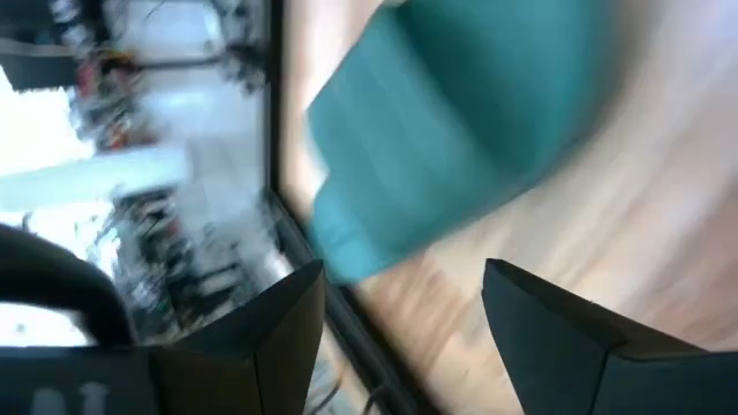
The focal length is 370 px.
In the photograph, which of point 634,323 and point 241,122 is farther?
point 241,122

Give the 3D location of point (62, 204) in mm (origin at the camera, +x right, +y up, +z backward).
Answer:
(-3866, 90, -4625)

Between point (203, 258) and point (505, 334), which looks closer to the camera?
point (505, 334)

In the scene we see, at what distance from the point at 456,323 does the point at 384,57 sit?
6.88 inches

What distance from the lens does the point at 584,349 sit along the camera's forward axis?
63mm

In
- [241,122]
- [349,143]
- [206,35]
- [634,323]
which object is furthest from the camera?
[241,122]

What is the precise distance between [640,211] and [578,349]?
104 millimetres

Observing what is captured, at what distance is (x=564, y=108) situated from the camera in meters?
0.131

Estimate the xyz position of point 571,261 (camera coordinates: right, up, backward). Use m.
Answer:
(0.091, -0.022, -0.169)

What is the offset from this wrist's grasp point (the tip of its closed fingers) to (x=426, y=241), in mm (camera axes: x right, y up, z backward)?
(16, 5, -71)

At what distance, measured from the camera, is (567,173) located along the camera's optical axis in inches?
6.30

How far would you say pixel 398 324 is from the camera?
0.312m

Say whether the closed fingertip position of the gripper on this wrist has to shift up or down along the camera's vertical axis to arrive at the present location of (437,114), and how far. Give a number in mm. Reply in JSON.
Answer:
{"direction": "up", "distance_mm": 57}

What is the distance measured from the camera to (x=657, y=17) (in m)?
0.122

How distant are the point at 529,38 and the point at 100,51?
3011mm

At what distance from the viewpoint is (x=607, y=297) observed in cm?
15.9

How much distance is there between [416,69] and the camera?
0.147 meters

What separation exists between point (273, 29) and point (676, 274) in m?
0.334

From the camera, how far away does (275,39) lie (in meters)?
0.335

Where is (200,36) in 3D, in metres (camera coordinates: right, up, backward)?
(-1.460, 1.494, -3.153)

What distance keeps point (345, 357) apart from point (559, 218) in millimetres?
290

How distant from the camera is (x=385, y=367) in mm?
319

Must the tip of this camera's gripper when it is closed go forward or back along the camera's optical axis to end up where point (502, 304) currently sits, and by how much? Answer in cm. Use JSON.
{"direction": "back", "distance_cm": 1.9}

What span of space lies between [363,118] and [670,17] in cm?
11.4

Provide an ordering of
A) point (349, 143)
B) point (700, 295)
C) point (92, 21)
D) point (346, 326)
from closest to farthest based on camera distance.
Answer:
point (700, 295), point (349, 143), point (346, 326), point (92, 21)

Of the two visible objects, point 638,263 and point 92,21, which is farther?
point 92,21

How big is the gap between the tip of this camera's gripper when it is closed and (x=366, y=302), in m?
0.252
